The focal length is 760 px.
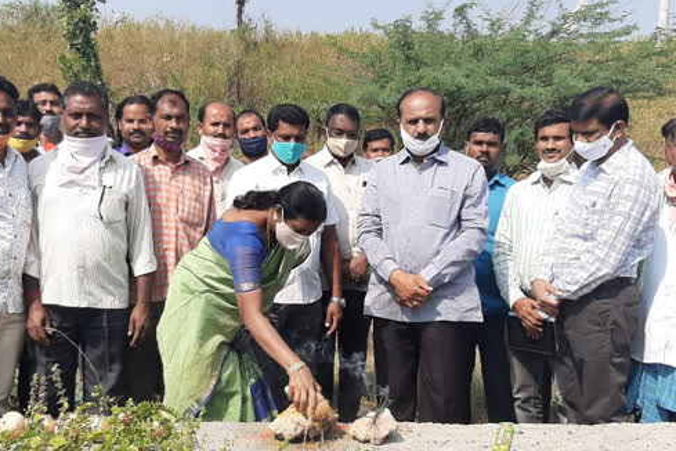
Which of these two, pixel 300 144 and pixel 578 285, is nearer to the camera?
pixel 578 285

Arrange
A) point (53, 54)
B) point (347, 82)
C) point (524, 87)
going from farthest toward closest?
1. point (53, 54)
2. point (347, 82)
3. point (524, 87)

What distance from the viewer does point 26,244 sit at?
3402mm

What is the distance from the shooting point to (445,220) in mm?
3646

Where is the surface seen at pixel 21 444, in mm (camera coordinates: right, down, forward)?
(-928, 641, 2156)

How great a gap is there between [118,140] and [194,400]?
2.89 m

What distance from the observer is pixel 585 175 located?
137 inches

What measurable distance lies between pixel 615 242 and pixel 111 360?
2324mm

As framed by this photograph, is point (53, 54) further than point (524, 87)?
Yes

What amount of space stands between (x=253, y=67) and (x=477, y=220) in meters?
13.1

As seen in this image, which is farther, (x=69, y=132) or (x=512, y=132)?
(x=512, y=132)

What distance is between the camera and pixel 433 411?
11.7 ft

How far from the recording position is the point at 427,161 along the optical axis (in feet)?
12.3

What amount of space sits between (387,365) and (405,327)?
23cm

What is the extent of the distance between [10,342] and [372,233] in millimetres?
1793

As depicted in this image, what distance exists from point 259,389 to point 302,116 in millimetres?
1750

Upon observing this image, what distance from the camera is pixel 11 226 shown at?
3338 millimetres

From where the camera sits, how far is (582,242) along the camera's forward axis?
334cm

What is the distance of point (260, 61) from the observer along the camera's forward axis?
1633cm

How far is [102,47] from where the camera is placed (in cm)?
1631

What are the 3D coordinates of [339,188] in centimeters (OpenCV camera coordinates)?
(1, -21, 448)

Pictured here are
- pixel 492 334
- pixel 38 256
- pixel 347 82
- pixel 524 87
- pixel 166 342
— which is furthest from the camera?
pixel 347 82

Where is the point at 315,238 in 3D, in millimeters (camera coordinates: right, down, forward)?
(-116, 69, 3958)
